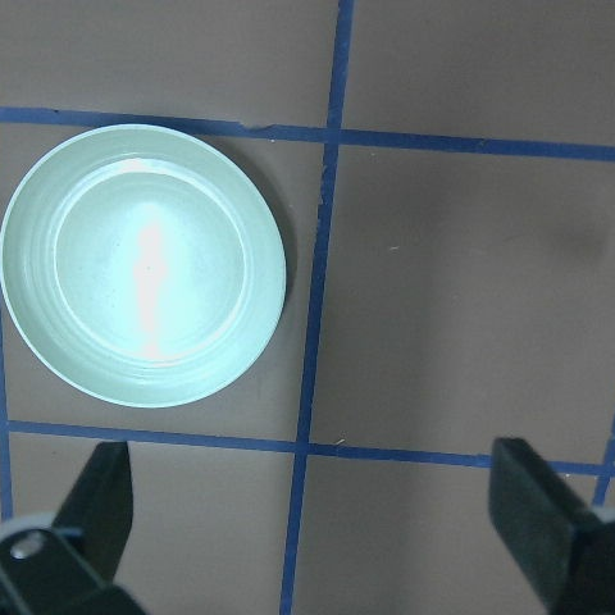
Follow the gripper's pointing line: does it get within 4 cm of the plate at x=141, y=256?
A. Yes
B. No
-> B. No
